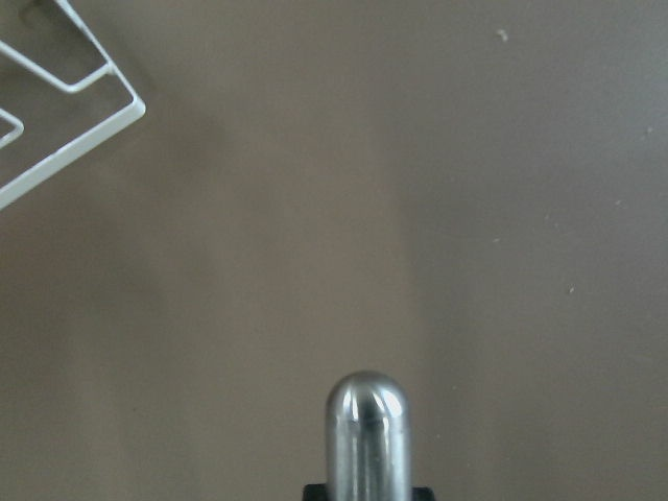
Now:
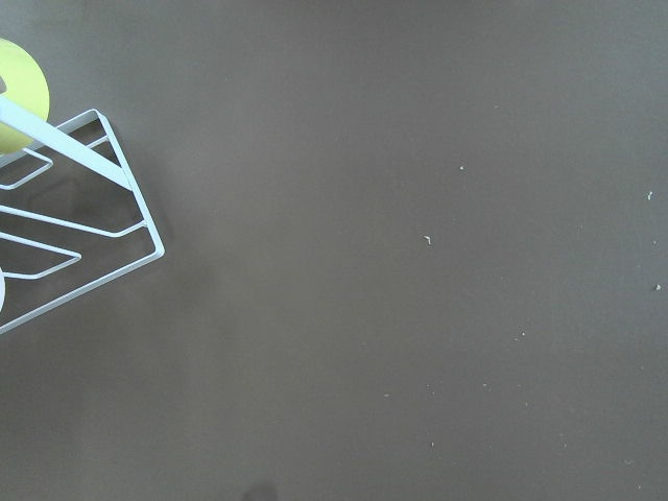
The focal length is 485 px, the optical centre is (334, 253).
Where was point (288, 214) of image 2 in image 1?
[309, 28]
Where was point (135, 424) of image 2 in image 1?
[153, 353]
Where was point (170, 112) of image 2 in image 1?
out of view
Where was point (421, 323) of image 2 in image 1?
[517, 137]
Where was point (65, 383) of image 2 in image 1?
[34, 319]
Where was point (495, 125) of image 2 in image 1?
out of view
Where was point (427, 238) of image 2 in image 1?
[501, 28]
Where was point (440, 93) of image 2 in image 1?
out of view
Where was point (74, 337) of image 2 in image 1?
[35, 251]
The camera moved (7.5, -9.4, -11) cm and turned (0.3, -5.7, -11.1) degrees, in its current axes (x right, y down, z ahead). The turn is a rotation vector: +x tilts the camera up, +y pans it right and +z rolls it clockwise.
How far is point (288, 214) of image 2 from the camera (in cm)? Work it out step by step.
Match in image 1: (309, 28)
Lens distortion: small
Without the rotation = (309, 28) rotated by (-0.3, 5.7, 11.1) degrees = (401, 34)
Parallax in y = 34 - 214 = -180 px
Pixels from centre = 34 - 253 = -219 px
Depth = (focal length * move down - pixels from centre * move ahead) / parallax = (485 * (-9.4) - (-219) * (-11)) / (-180) = (-4559 - 2409) / (-180) = -6968 / (-180) = 38.7 cm
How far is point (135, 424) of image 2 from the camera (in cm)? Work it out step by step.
Match in image 1: (153, 353)
Lens distortion: small
Without the rotation = (153, 353) rotated by (-0.3, 5.7, 11.1) degrees = (190, 321)
Parallax in y = 321 - 424 = -103 px
Pixels from centre = 321 - 253 = 68 px
Depth = (focal length * move down - pixels from centre * move ahead) / parallax = (485 * (-9.4) - 68 * (-11)) / (-103) = (-4559 - (-748)) / (-103) = -3811 / (-103) = 37.0 cm
